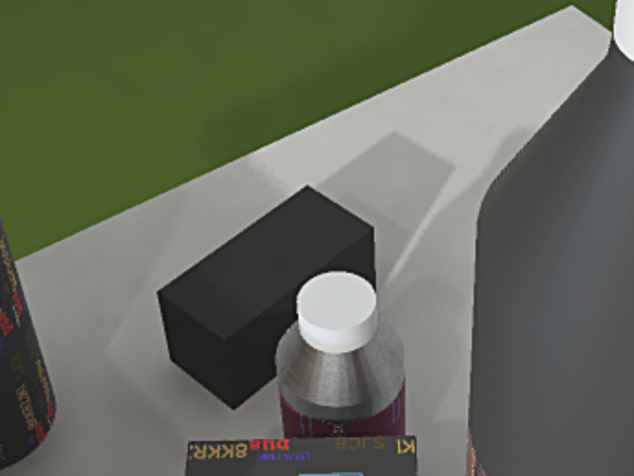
Operator: For my depth test, please say which of the spot at (209, 13) and the spot at (37, 312) is the farther object.
Robot: Of the spot at (209, 13) and the spot at (37, 312), the one sitting further away is the spot at (209, 13).
Operator: For the spot at (0, 371) and the spot at (592, 454), which is farther from the camera?
Robot: Seen from the camera, of the spot at (0, 371) and the spot at (592, 454) the further one is the spot at (0, 371).
Operator: Depth reading at the spot at (216, 393)? A rough figure will do.
Robot: Measured from the camera, the spot at (216, 393) is 597 millimeters away.
Operator: What's the camera's distance to the spot at (15, 310)? A rough figure will do.
Robot: Relative to the camera, the spot at (15, 310) sits at a depth of 533 millimeters.
Operator: Tell me the distance from the camera to the spot at (251, 301). A rough figure will do.
Robot: Relative to the camera, the spot at (251, 301) sits at a depth of 575 millimeters.
